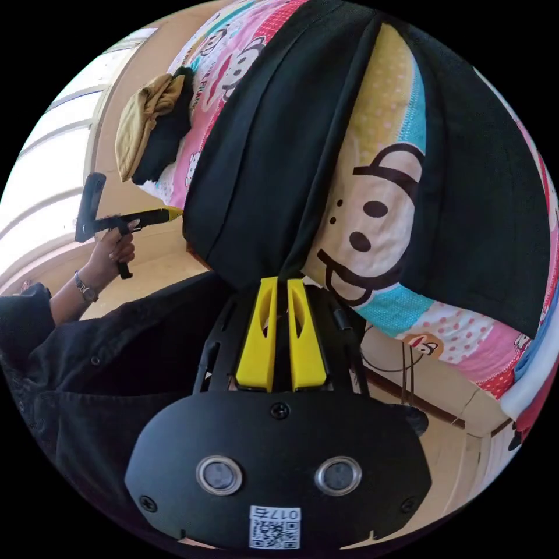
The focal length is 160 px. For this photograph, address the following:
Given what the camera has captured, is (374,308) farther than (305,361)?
Yes

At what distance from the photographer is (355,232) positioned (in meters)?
0.14

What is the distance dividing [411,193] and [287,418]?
170 millimetres

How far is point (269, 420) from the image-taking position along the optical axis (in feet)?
0.14

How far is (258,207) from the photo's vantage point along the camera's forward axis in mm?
174

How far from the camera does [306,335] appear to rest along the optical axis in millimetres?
77

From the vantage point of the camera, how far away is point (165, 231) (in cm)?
111.5

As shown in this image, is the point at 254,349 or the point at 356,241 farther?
the point at 356,241

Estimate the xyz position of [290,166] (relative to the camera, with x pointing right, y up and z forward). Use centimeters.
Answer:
(1.0, 11.8, 14.0)

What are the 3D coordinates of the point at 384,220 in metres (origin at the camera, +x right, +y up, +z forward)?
(0.091, 0.055, 0.118)

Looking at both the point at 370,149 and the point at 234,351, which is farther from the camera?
the point at 370,149

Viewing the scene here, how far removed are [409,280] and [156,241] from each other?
1526mm

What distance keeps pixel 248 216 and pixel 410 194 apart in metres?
0.17

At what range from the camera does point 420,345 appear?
0.447ft

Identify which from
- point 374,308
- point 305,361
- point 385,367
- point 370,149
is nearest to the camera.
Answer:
point 305,361

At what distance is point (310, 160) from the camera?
0.417 ft

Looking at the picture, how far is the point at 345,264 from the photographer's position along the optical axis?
150 mm

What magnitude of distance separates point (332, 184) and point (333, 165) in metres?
0.02

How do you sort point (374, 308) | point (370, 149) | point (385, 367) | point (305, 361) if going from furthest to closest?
point (385, 367)
point (374, 308)
point (370, 149)
point (305, 361)

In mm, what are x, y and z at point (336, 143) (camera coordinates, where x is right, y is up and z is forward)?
(52, 128, 110)

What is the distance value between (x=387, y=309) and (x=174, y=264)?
1533 millimetres

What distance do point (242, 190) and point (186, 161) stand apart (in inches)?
8.13

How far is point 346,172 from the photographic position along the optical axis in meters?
0.12
